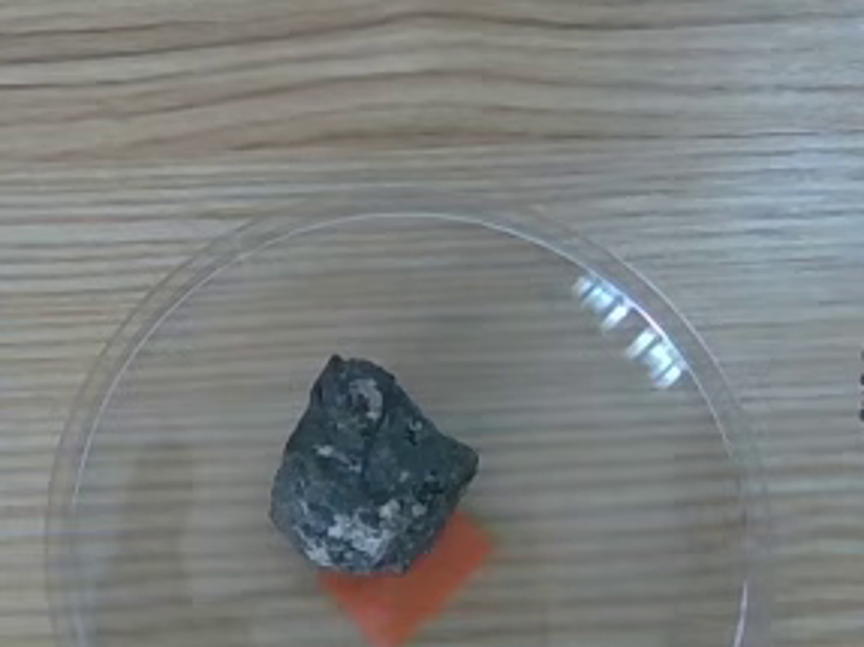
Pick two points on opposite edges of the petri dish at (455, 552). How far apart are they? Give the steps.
True size ~ 9.7 cm
Endpoints: (52, 552), (760, 552)
Size in the image = 760 - 52 = 708 px
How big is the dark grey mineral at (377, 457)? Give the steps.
True size ~ 2.5 cm
Endpoints: (317, 564), (411, 399)
Size in the image = sqrt((411 - 317)**2 + (564 - 399)**2) = 190 px
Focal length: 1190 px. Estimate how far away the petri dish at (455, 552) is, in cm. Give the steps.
Distance = focal length * true size / size in the image = 1190 * 9.7 / 708 = 16.3 cm
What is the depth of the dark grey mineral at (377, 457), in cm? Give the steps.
Distance = focal length * true size / size in the image = 1190 * 2.5 / 190 = 15.7 cm
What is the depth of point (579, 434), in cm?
16.3
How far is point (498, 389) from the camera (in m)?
0.166
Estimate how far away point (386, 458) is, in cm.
15.6
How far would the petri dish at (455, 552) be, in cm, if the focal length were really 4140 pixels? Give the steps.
Distance = focal length * true size / size in the image = 4140 * 9.7 / 708 = 56.7 cm
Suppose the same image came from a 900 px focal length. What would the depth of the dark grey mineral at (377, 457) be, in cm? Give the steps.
Distance = focal length * true size / size in the image = 900 * 2.5 / 190 = 11.8 cm
